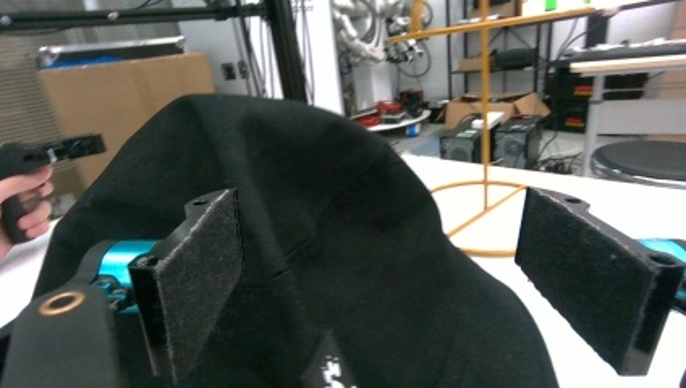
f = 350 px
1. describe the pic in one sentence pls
An open gripper with black padded jaws faces a black fabric item, possibly a hat, on a white table, with an orange wire stand and a cluttered workshop behind.
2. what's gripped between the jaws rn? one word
Nothing
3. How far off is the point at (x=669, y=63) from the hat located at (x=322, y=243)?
141.6 centimeters.
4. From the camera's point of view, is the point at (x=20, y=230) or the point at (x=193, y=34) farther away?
The point at (x=193, y=34).
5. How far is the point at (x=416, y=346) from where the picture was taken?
16.2 centimeters.
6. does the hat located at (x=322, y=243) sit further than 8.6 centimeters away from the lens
Yes.
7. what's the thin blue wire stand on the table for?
The stand is orange, not blue; purpose unclear.
